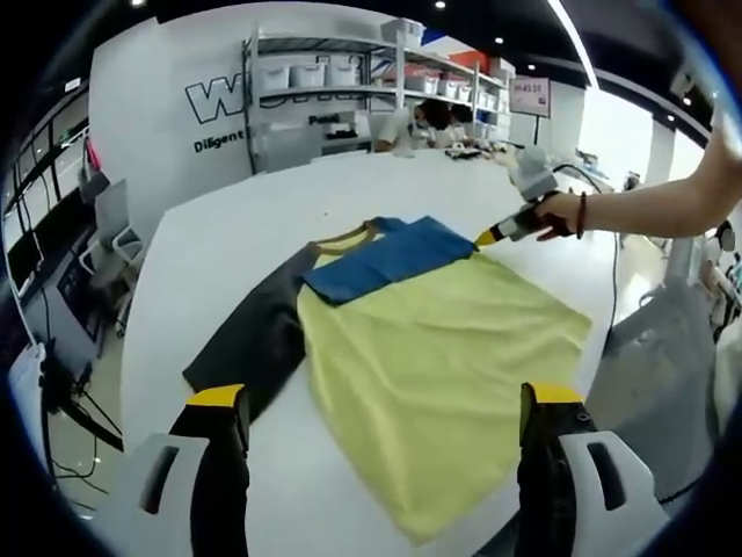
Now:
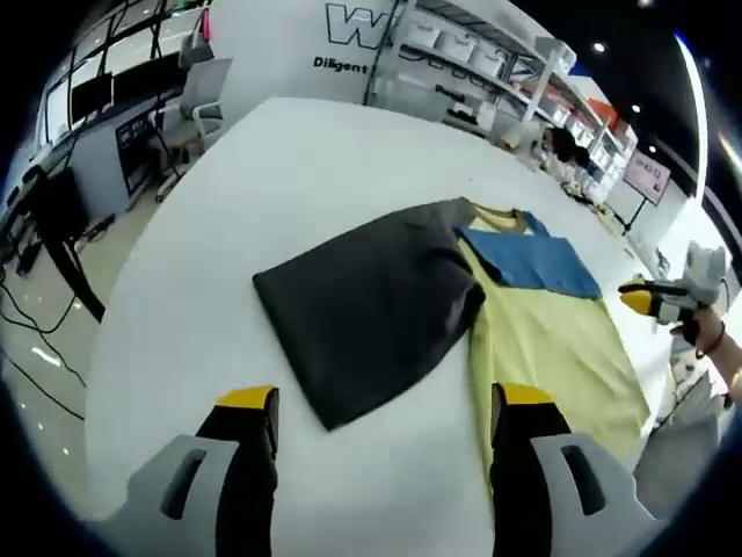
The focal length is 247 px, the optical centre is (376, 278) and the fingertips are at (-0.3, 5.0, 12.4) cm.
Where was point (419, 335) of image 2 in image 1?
[271, 376]
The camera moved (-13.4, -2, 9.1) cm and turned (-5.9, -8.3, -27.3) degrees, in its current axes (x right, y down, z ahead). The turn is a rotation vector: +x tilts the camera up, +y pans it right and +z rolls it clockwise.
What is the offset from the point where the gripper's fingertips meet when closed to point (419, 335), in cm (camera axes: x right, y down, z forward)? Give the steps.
Match in image 1: (271, 376)
Lens distortion: too large to triangulate
Estimated depth ≈ 15.7 cm
Right of the camera = (x − centre x) × depth / focal length = (419 − 376) × 15.7 / 247 = 2.7 cm
Down from the camera = (y − centre y) × depth / focal length = (335 − 278) × 15.7 / 247 = 3.6 cm
From the fingertips = (right, down, depth) − fingertips = (2.7, 3.6, 15.7) − (-0.3, 5.0, 12.4) = (3.0, -1.4, 3.3) cm
Between the fingers? no
